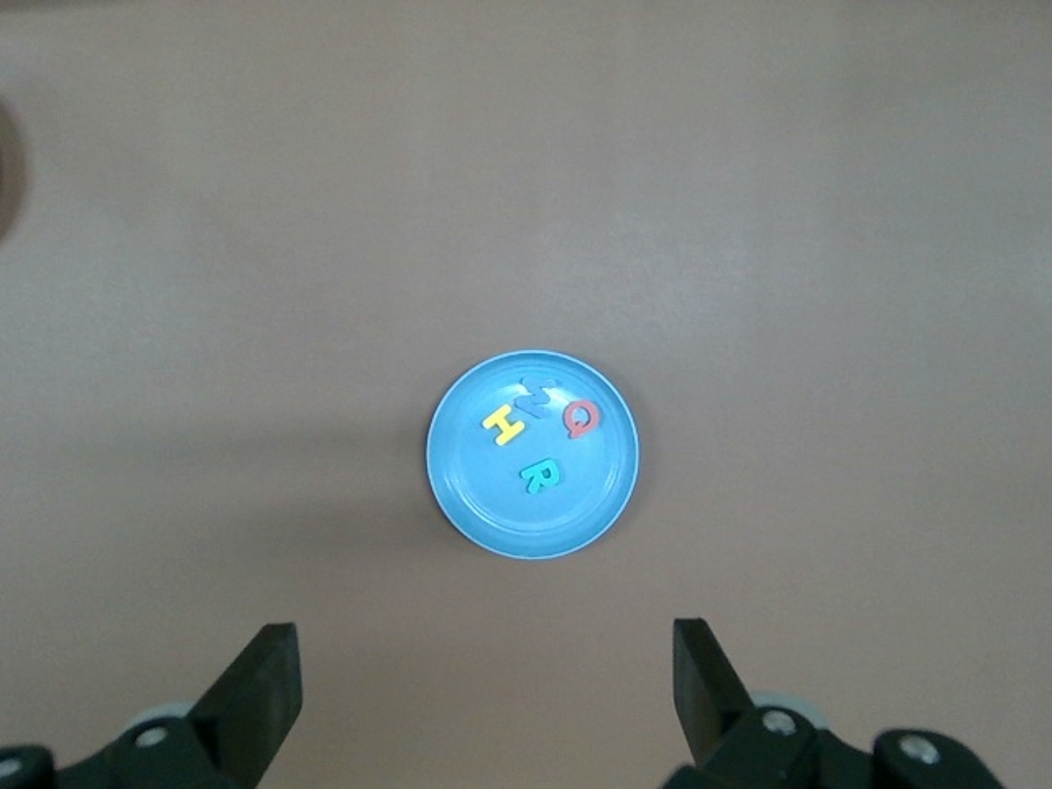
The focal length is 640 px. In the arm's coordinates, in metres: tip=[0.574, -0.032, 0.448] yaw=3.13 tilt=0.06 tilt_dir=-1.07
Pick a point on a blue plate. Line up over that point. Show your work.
Blue plate: at (531, 439)
Where the gripper would land: (526, 427)
Offset right in the picture ≈ 0.005 m
Offset up in the picture ≈ -0.012 m
Picture right, in the arm's axes = (cos(yaw), sin(yaw)) = (cos(3.13), sin(3.13)) = (-1.000, 0.012)
Picture up, in the arm's axes = (-sin(yaw), cos(yaw)) = (-0.012, -1.000)
Move = offset right × picture right + offset up × picture up = 0.005 × (-1.000, 0.012) + (-0.012) × (-0.012, -1.000) = (-0.005, 0.012) m
Goal = tip + move = (0.574, -0.032) + (-0.005, 0.012) = (0.569, -0.020) m
Length of the move = √((-0.005)² + 0.012²) = 0.013 m
Lined up before the move (within 0.02 m)? 0.013 < 0.02, so yes
